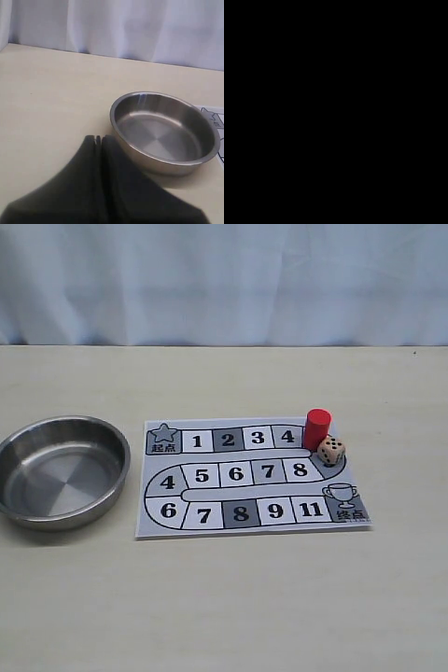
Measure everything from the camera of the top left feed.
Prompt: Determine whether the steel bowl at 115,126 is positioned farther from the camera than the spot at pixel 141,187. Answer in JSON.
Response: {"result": true}

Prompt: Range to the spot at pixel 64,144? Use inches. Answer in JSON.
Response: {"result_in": 14.5}

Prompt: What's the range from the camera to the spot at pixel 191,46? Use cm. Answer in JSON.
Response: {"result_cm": 65.5}

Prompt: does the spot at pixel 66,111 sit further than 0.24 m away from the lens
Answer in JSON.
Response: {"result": true}

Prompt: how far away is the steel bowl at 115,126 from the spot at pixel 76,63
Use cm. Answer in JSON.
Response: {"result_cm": 31.5}

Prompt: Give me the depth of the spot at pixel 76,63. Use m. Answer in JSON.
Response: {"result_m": 0.610}

